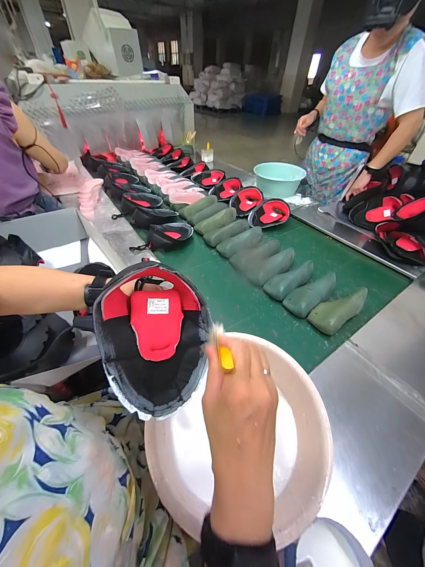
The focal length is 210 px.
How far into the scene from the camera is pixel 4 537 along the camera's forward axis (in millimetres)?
154

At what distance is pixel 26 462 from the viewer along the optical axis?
0.195 metres

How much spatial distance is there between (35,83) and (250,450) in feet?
7.109

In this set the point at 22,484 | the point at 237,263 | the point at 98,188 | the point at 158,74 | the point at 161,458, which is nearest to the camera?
the point at 22,484

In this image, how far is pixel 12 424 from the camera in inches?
7.88

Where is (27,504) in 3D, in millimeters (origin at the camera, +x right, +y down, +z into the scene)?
(-153, 183, 176)

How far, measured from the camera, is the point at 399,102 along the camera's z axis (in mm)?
947

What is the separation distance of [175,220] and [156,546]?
1085mm

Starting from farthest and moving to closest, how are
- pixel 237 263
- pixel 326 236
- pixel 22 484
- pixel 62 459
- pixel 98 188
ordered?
pixel 98 188, pixel 326 236, pixel 237 263, pixel 62 459, pixel 22 484

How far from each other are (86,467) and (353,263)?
3.493 ft

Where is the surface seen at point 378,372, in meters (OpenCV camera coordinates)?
(0.433, 0.231, 0.552)

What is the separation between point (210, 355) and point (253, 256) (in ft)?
2.261

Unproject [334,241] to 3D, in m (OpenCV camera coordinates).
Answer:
(0.605, -0.207, 1.052)

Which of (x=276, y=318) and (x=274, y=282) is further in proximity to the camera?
(x=274, y=282)

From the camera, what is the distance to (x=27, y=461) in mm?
196

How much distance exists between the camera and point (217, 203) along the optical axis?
3.692 ft

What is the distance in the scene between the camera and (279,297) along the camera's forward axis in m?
0.745

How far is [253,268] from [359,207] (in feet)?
2.655

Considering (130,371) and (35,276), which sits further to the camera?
(35,276)

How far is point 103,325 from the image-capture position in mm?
284

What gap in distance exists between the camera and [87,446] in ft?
0.850

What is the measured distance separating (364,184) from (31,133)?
156.1 centimetres

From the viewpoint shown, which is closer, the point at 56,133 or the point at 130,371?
the point at 130,371
